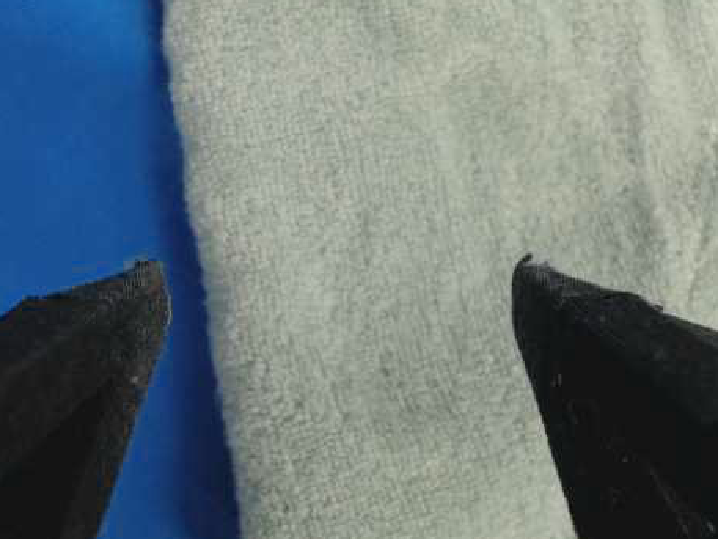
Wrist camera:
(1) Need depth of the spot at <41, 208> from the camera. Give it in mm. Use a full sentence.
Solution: The spot at <41, 208> sits 248 mm from the camera.
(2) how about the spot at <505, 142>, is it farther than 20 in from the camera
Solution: No.
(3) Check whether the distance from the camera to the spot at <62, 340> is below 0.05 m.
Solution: No.
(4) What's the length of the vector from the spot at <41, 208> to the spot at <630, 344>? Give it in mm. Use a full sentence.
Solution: As the crow flies, the spot at <41, 208> to the spot at <630, 344> is 173 mm.
